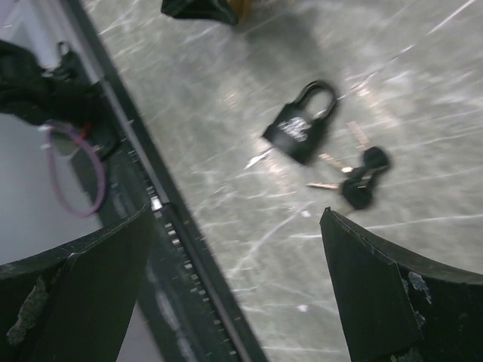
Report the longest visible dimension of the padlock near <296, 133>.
8.8 cm

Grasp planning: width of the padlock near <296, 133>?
5.2 cm

